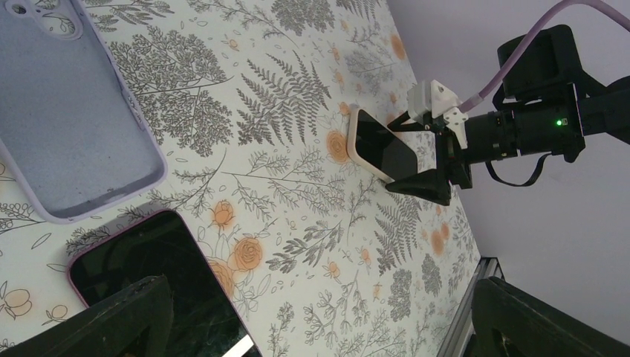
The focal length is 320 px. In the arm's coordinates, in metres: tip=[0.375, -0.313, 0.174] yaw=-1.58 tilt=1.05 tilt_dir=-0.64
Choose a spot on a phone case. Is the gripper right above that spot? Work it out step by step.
Phone case: pixel (82, 155)
Spot straight below the gripper: (140, 293)
Error right in the picture ~ -0.048 m
Error up in the picture ~ 0.082 m
Picture right, in the arm's axes = (cos(yaw), sin(yaw)) = (cos(-1.58), sin(-1.58)) = (-0.009, -1.000)
Picture up, in the arm's axes = (-sin(yaw), cos(yaw)) = (1.000, -0.009)
Move = error right * picture right + error up * picture up = -0.048 * (-0.009, -1.000) + 0.082 * (1.000, -0.009) = (0.082, 0.047) m
Goal = tip + move = (0.375, -0.313) + (0.082, 0.047) = (0.457, -0.266) m
Distance to move = sqrt(0.082**2 + 0.047**2) = 0.095 m
Lined up (within 0.02 m)? 0.095 >= 0.02, so no
